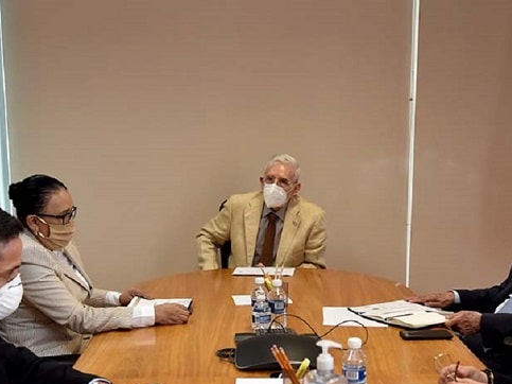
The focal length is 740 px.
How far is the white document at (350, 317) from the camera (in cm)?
270.7
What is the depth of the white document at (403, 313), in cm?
269.0
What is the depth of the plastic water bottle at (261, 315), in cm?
250.0
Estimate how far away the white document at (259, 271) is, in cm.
365.2
